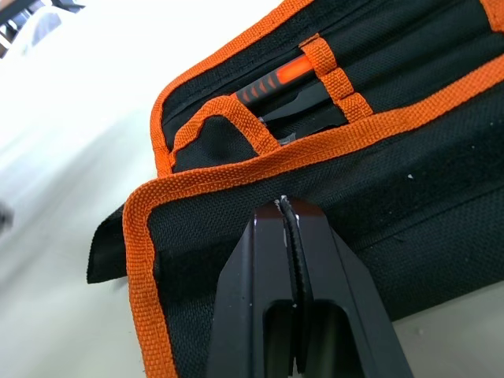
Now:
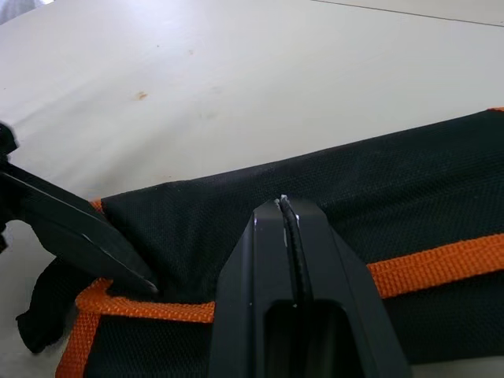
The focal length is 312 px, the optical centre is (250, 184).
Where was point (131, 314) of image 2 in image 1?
hidden
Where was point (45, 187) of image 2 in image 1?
moved
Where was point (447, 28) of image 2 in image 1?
out of view
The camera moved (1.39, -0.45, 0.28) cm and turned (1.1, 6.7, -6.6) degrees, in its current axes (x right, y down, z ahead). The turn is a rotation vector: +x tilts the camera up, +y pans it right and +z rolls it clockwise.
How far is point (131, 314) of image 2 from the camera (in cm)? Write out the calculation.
Same point in image 1: hidden, so can't triangulate
Estimated depth ≈ 10.1 cm
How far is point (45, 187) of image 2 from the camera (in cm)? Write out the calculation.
Same point in image 1: it moved, so can't triangulate
Estimated depth ≈ 11.3 cm
